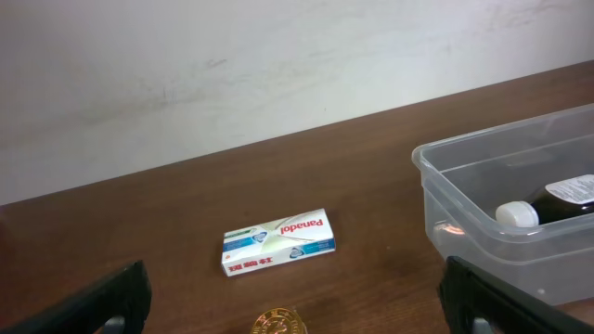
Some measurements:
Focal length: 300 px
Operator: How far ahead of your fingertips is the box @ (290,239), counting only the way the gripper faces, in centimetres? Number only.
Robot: 18.8
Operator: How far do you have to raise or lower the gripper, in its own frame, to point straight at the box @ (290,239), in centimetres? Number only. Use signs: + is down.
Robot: 14.1
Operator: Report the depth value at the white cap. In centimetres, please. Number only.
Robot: 28.1
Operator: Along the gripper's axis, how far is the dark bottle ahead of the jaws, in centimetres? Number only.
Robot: 16.5
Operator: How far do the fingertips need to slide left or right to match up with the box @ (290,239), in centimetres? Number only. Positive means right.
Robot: -0.9
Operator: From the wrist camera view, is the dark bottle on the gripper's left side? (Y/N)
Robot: N.
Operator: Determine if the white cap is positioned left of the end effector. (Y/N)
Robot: N.
